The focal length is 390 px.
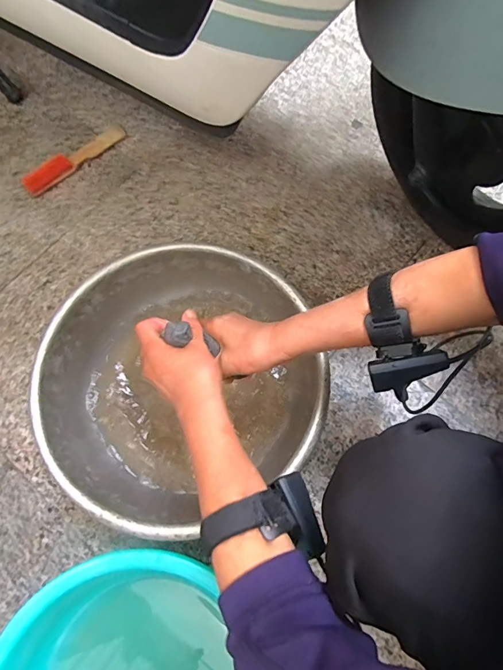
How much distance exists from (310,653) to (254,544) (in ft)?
0.251

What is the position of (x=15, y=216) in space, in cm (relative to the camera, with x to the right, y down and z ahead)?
(-42.7, -21.5, 70.0)

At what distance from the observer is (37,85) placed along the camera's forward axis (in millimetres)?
785

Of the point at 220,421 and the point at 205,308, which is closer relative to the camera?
the point at 220,421

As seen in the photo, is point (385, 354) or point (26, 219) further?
point (26, 219)

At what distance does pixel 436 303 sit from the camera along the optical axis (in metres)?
0.309

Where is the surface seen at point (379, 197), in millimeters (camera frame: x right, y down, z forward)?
(232, -251, 703)

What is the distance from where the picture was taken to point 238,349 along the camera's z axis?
389 millimetres

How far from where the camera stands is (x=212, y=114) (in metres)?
0.469

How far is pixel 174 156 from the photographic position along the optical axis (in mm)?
733

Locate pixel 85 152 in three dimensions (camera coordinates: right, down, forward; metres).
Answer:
(-0.309, -0.341, 0.721)

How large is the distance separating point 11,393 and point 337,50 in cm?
90.0

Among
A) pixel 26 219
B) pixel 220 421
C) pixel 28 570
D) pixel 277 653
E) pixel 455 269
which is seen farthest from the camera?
pixel 26 219

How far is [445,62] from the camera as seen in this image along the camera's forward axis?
0.334m

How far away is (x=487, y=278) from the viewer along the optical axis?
285 millimetres

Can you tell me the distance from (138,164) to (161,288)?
0.961 ft

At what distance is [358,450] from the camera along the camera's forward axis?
26.8 centimetres

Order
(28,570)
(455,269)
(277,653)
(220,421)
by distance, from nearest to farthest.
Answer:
(277,653)
(455,269)
(220,421)
(28,570)

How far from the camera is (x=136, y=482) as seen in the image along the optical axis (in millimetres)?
532

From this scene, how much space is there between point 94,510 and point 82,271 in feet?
1.307

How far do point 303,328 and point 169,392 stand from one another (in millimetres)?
142

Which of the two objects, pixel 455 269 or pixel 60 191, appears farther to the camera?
pixel 60 191

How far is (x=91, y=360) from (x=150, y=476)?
0.618ft
